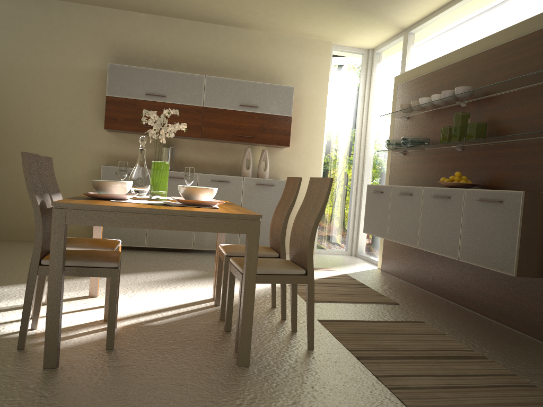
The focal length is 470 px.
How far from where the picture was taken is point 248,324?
2421 millimetres

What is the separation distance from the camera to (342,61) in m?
6.73

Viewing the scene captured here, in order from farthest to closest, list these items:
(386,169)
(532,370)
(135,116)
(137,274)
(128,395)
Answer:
(386,169)
(135,116)
(137,274)
(532,370)
(128,395)

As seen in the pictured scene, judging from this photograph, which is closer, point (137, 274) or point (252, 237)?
point (252, 237)

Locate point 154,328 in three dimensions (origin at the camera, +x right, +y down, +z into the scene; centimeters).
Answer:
(-73, 78, 293)

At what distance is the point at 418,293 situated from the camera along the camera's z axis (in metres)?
4.58

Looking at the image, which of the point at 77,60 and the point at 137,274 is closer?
the point at 137,274

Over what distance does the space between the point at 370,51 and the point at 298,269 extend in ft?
16.2

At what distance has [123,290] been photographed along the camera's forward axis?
382 cm

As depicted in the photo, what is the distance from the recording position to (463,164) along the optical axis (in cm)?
428

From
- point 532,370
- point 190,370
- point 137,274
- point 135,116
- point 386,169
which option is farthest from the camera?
point 386,169

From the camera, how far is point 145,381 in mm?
2164

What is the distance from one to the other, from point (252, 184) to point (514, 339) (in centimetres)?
361

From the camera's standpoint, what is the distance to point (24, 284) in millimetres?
3758

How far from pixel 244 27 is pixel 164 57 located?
3.71 feet

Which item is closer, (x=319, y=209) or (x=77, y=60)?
(x=319, y=209)

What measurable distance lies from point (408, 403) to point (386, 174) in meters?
4.02

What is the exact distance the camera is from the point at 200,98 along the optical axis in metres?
5.88

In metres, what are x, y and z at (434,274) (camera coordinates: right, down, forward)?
(1.60, 0.70, 4.62)

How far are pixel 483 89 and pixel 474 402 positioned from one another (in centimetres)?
251

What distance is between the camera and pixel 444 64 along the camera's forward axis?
4765 mm

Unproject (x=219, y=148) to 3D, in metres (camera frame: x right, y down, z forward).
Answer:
(-0.70, -0.74, 6.30)

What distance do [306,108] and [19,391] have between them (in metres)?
5.25
